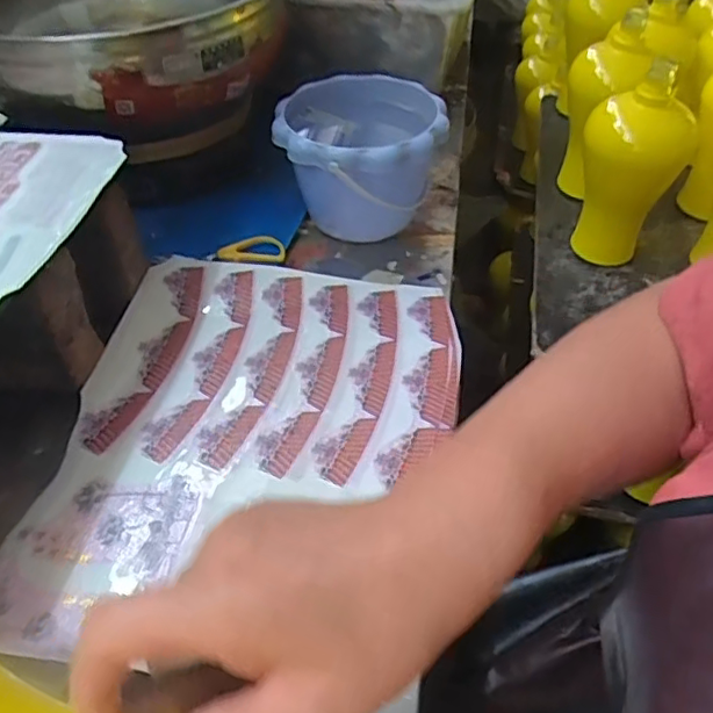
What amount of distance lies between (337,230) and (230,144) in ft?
0.49

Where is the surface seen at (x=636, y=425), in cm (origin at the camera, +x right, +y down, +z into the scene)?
(12.9, 3.2, 30.2)

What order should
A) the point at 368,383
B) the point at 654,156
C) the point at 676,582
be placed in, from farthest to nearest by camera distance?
1. the point at 654,156
2. the point at 368,383
3. the point at 676,582

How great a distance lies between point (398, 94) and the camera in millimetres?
654

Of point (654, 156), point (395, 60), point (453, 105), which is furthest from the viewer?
point (453, 105)

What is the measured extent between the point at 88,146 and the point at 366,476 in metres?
0.33

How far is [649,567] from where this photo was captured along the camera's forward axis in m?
0.25

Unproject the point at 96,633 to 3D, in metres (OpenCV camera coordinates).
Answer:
(-0.081, 0.087, 0.207)

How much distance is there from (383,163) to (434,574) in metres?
0.41

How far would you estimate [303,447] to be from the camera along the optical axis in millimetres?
481

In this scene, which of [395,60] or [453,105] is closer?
[395,60]

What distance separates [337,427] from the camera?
49.4 cm

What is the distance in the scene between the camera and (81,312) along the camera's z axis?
491mm

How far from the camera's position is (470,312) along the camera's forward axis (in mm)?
1229

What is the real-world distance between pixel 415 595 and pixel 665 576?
0.305ft

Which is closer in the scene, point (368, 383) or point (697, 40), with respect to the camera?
point (368, 383)

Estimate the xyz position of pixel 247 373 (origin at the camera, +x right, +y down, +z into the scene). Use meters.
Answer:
(-0.088, 0.014, 0.535)

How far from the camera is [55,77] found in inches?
21.11

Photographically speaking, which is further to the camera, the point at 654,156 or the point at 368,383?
the point at 654,156

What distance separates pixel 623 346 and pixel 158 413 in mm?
338

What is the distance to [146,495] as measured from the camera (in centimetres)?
45.2

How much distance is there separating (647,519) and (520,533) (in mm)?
58

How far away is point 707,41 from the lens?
86.5 centimetres
